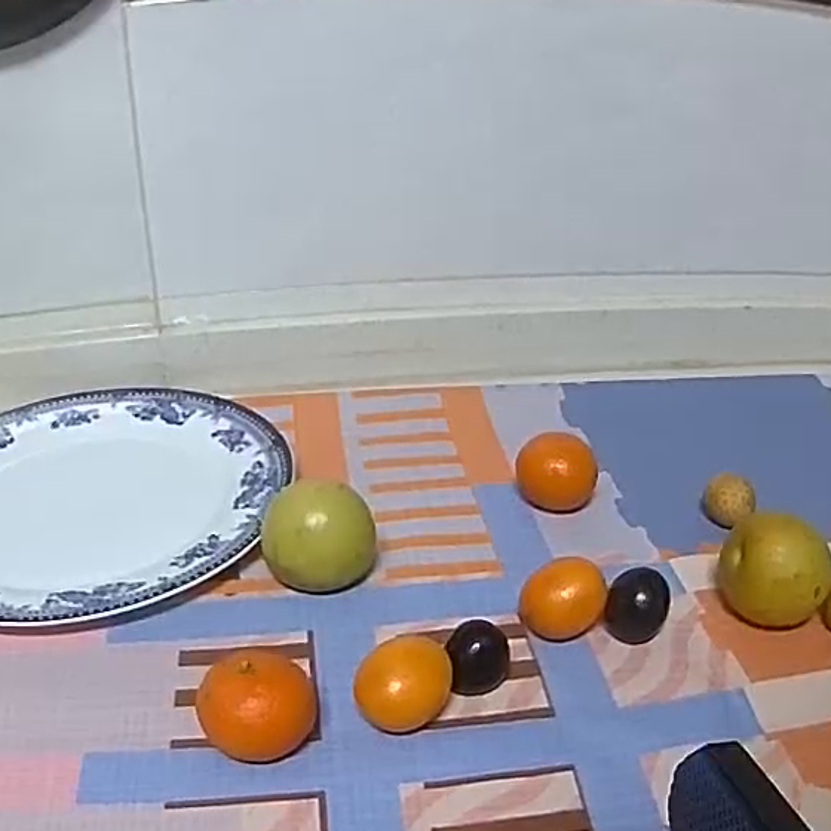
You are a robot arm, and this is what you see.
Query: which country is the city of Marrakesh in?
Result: Morocco
Query: Exceeds 0.02 m in width: the green apple at 319,534? Answer yes or no.
Result: Yes
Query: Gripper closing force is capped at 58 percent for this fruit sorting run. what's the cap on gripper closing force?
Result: 58 percent
Query: how far the green apple at 319,534 from the yellow-green pear-like fruit at 773,572
I need it in meters.
Result: ~0.188 m
Query: Give the depth of the yellow-green pear-like fruit at 773,572 relative to the camera. I need it in meters.
Result: ~0.327 m
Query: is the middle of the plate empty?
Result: Yes, there's nothing on the visible part of it.
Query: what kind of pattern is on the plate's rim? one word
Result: Floral
Query: At what distance from the camera does the green apple at 319,534 appear in meters?
Result: ~0.376 m
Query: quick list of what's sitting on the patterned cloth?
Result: Plate, green and orange fruits, dark oval fruits, small tan fruit
